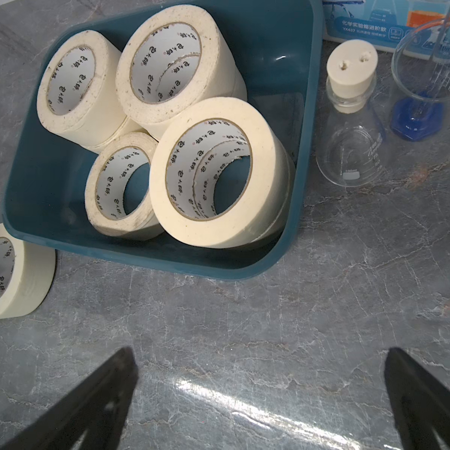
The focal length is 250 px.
Checking: how far is the dark teal storage box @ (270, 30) from my camera right now, in metres?
Its depth is about 0.262 m.
Robot, how far are your fingertips from the carried roll @ (176, 68), in metres?
My estimate: 0.304 m.
what correction lines the end effector up with the tape @ (128, 152)? horizontal and vertical
(in metres)
The move is 0.158 m to the left and 0.018 m up.
side-to-side offset of the dark teal storage box from fingertips
(in metres)
Close to 0.011 m to the right.
Where along the depth axis is the tape @ (128, 152), counting from the camera, in metres?
0.306 m.
From the gripper's perspective, how far above or below its aim is the dark teal storage box, in metres?
A correction of 0.133 m up.
